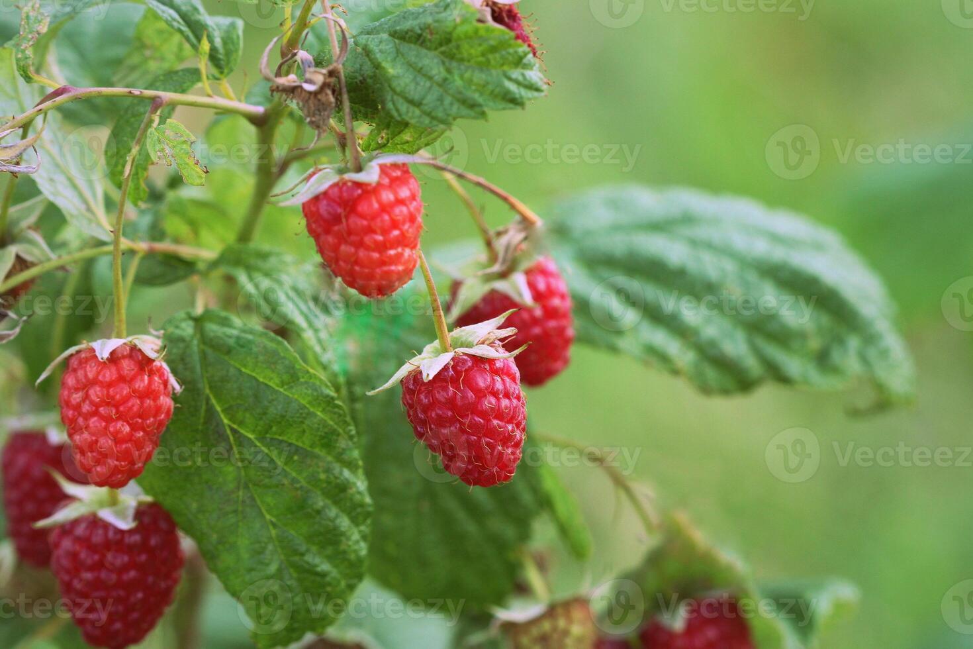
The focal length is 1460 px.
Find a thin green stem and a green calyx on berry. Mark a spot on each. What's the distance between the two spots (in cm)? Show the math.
Thin green stem: pixel (120, 218), depth ≈ 21.0 cm
Green calyx on berry: pixel (459, 344), depth ≈ 21.7 cm
Gap in the image plane ≈ 5.2 cm
Depth gap = 21.7 - 21.0 = 0.7 cm
Total distance = √(gap in the image plane² + depth gap²) = √(5.2² + 0.7²) = 5.2 cm
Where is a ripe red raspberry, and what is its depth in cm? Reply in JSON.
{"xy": [115, 412], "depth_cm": 20.5}
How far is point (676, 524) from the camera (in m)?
0.308
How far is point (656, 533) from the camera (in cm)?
30.2
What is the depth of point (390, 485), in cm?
28.5
